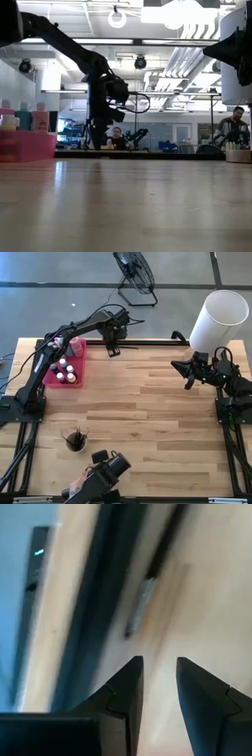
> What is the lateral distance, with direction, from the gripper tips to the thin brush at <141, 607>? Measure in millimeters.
10 millimetres to the left
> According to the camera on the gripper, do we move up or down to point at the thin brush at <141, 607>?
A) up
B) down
A
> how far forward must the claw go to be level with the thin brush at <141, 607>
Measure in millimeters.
21 millimetres
